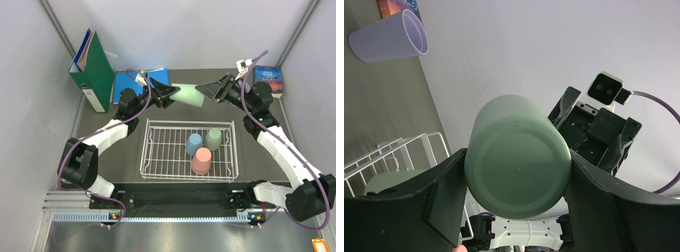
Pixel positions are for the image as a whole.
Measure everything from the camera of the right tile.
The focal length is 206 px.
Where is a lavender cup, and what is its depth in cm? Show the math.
Position in the image: (388, 36)
Opposite edges: (357, 56), (423, 28)
Span in pixels = sqrt((423 - 357)^2 + (56 - 28)^2) = 72 px
Physical span ≈ 14.5 cm
Depth = focal length * physical span / span in pixels = 206 * 14.5 / 72 = 41.5 cm
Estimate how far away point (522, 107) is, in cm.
12.4
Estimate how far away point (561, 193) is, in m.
0.12
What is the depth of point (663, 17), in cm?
66.7
